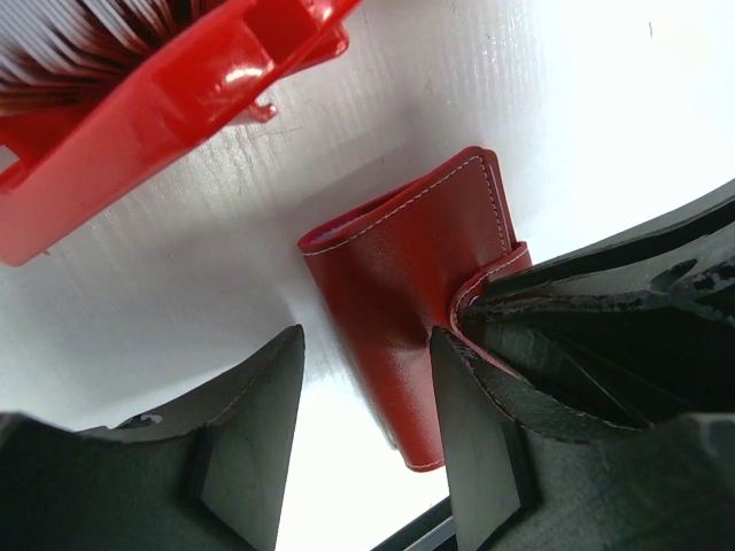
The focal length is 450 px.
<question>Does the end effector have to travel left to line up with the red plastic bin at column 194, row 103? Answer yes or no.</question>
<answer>Yes.</answer>
